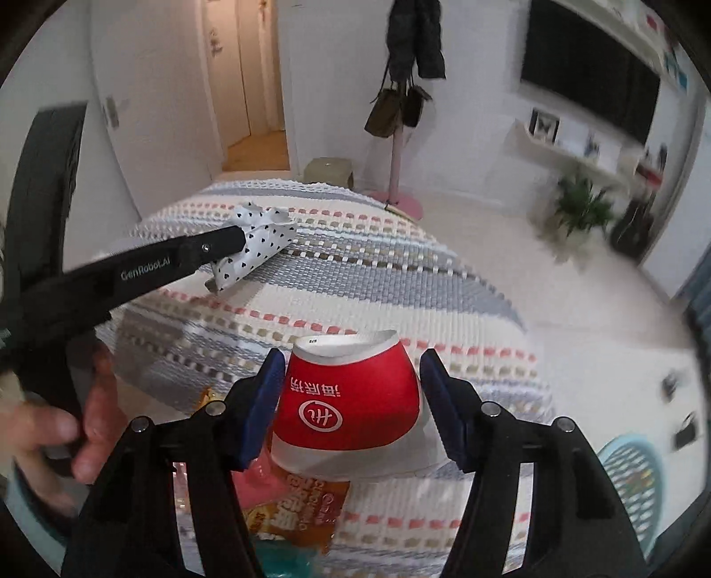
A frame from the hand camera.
Input: Is the crumpled white paper wrapper @ column 258, row 242 less than 0.1 m out from the lens?
Output: No
Input: How much more distant than the upside-down red paper cup @ column 349, row 409 is the point at column 351, row 295? Reply in plain English.
Output: It's 0.109 m deeper.
Input: Using depth, how far is the point at column 396, row 194 from the crumpled white paper wrapper @ column 258, row 242? Reply in plain English.
Output: 1.473 m or so.
Input: Quick one: depth of the point at column 377, row 258? Reply in plain English.
Output: 0.241 m or so.
Input: What distance is the orange snack packet @ column 302, row 511 from the camera at? Reply in plain English.
Output: 0.118 m from the camera.
Input: In this image, which is closer: the point at column 557, row 388 or the point at column 431, row 315? Reply in plain English.
Output: The point at column 431, row 315.
Input: How far would I have to move to get from the upside-down red paper cup @ column 349, row 409 to the orange snack packet @ column 302, row 511 in a straight line? Reply in plain English.
Output: I'd say 0.085 m.
